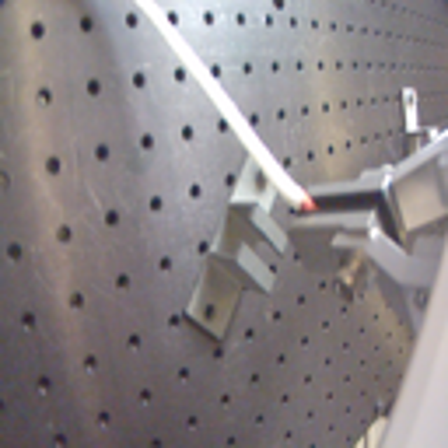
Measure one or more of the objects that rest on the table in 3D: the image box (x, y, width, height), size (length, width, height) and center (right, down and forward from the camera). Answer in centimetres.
- metal bracket: [186, 158, 101, 182]; [8.0, 3.1, 2.9]; [1.3, 1.1, 21.0] cm

